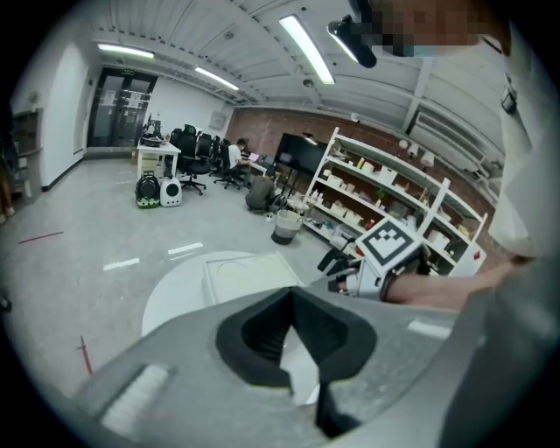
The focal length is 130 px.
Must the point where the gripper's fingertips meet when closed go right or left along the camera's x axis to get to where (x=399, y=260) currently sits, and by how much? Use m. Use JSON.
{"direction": "right", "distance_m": 0.128}

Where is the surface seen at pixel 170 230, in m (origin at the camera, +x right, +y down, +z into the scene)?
(-1.335, 0.106, 1.224)

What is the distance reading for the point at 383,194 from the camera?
5.921 feet

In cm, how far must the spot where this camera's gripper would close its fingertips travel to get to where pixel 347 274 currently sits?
11.8

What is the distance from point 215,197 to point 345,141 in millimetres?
2623

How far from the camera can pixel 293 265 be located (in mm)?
1585

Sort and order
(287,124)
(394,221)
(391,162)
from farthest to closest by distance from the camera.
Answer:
(287,124)
(391,162)
(394,221)

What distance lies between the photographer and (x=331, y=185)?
2.215 metres

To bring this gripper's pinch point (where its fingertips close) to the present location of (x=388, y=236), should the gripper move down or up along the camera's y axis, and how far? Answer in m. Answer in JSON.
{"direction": "up", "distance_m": 0.032}

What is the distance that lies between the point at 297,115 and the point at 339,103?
1.105 m

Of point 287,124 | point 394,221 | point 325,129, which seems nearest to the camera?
point 394,221

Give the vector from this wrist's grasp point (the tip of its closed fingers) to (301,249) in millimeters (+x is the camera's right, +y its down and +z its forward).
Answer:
(219, 382, 1867)

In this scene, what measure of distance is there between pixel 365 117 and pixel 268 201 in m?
2.720

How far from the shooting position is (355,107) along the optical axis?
220.0 cm

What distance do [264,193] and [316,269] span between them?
152.1 centimetres

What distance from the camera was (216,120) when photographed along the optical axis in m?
3.798

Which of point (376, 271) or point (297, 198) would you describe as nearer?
point (376, 271)

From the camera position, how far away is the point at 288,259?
1658 millimetres

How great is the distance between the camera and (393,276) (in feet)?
0.448

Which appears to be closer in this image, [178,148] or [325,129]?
[178,148]

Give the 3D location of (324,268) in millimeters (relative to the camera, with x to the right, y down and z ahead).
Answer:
(320, 400, 1066)

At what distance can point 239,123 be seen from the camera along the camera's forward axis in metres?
3.957

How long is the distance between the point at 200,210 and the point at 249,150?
9.665 ft

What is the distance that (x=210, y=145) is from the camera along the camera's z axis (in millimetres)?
3813

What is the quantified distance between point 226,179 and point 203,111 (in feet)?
9.631

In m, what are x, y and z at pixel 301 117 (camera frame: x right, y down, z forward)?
(0.380, -2.675, 2.875)
